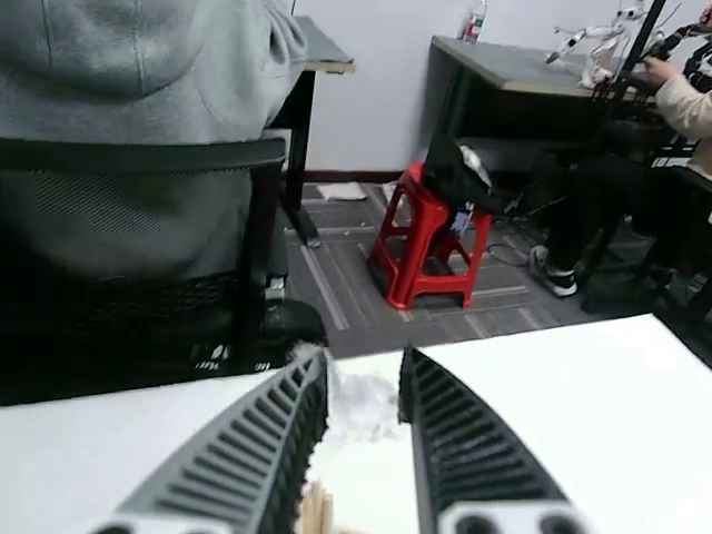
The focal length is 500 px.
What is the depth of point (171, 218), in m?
0.62
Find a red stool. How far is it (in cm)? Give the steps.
Pixel: (408, 283)
Edge pixels: (382, 226), (479, 262)
Apparent span = √((479 - 382)² + (262 - 226)²) = 103 px
Real span ≈ 37.2 cm
Distance from the camera = focal length · real span / apparent span = 500 · 37.2 / 103 = 180.6 cm
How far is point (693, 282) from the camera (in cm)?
209.8
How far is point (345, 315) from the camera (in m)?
1.69
